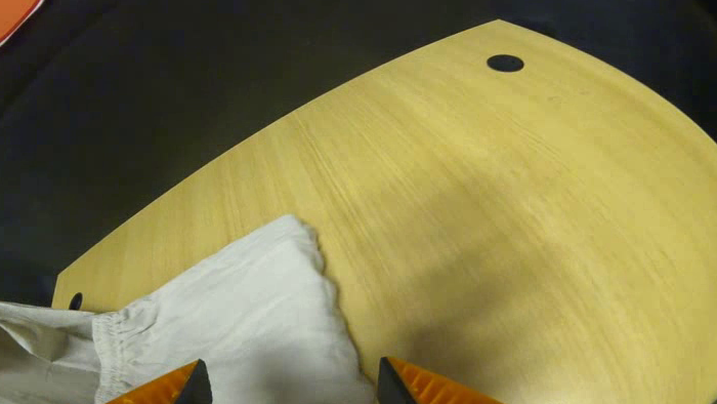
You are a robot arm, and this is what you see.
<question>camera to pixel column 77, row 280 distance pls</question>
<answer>~0.492m</answer>
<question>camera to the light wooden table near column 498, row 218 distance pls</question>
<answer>~0.291m</answer>
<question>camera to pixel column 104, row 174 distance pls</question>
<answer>~0.442m</answer>
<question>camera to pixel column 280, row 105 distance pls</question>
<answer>~0.516m</answer>
